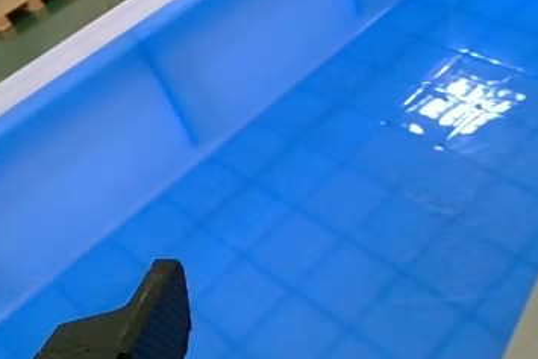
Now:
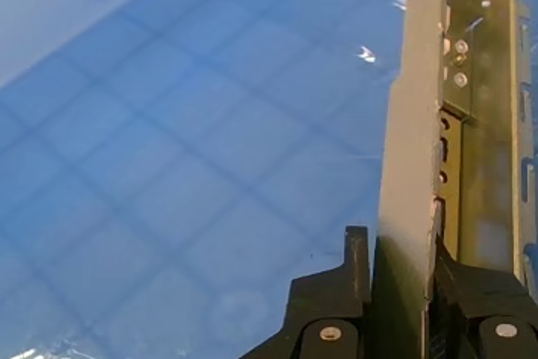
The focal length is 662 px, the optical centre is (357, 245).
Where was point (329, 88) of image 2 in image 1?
[409, 234]
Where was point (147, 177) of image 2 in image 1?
[258, 316]
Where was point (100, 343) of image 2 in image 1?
out of view
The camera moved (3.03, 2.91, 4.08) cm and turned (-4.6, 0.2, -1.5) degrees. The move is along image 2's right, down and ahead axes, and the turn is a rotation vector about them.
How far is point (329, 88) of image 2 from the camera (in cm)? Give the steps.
In image 1: (409, 234)
Lens distortion: small
Corrected for the turn = (409, 234) rotated by (4.6, -0.2, 1.5) degrees = (408, 182)
Disparity in y = 182 - 88 = 94 px
Pixels from centre = 182 - 245 = -63 px
Depth = (focal length · move down - pixels from centre · move ahead) / disparity = (662 · 2.91 - (-63) · 4.08) / 94 = (1926.42 - (-257.04)) / 94 = 2183.46 / 94 = 23.2 cm
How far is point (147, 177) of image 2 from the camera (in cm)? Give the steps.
In image 1: (258, 316)
Lens distortion: small
Corrected for the turn = (258, 316) rotated by (4.6, -0.2, 1.5) degrees = (255, 260)
Disparity in x = 255 - 147 = 108 px
Pixels from centre = 255 - 357 = -102 px
Depth = (focal length · move right - pixels from centre · move ahead) / disparity = (662 · 3.03 - (-102) · 4.08) / 108 = (2005.86 - (-416.16)) / 108 = 2422.02 / 108 = 22.4 cm
